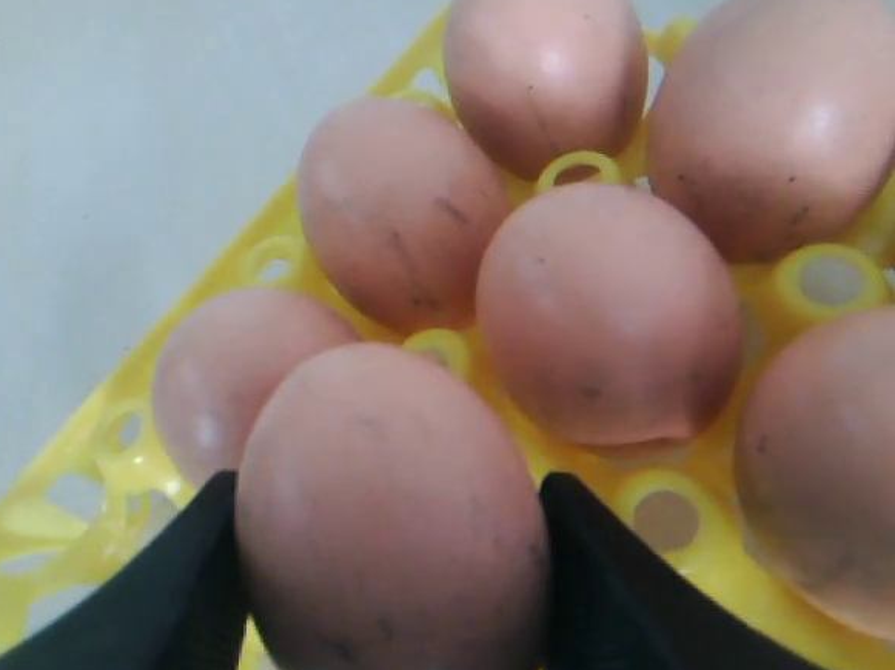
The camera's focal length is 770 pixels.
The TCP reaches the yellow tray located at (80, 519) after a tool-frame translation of 76 millimeters to the left, 34 millimeters down and 60 millimeters forward.
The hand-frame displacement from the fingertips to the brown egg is 1 millimeter to the left, 22 millimeters up and 27 millimeters back.
